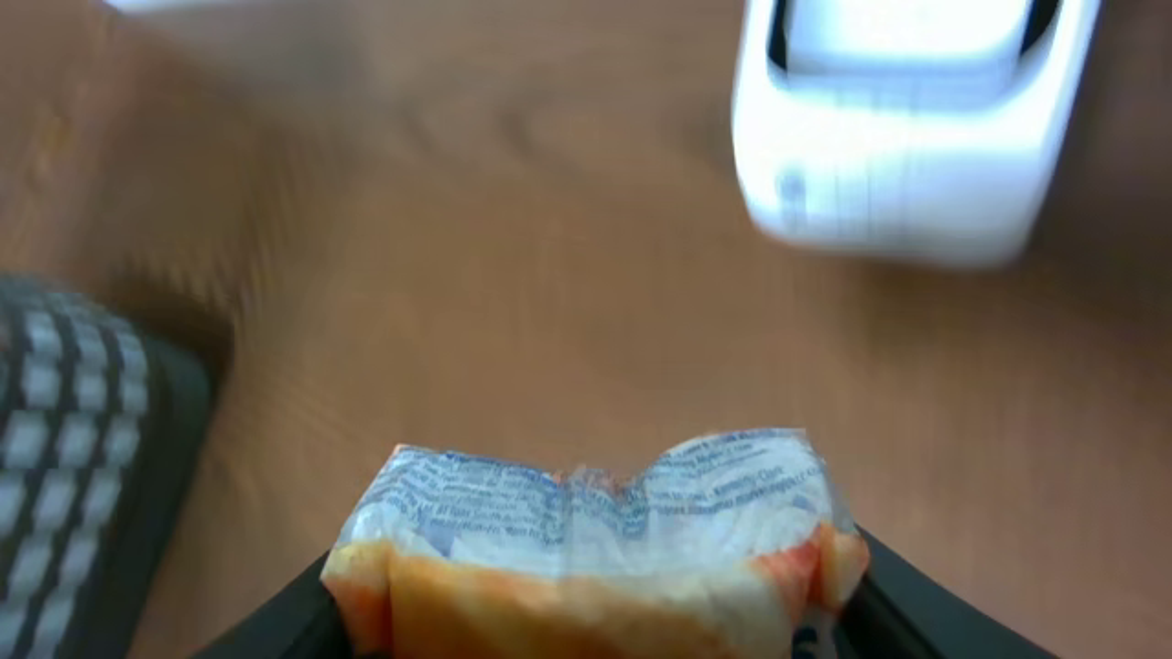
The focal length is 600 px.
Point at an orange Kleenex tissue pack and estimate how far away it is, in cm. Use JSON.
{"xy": [502, 561], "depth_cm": 6.5}
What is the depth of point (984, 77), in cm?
15.0
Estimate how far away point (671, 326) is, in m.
0.251
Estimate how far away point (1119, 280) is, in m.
0.183
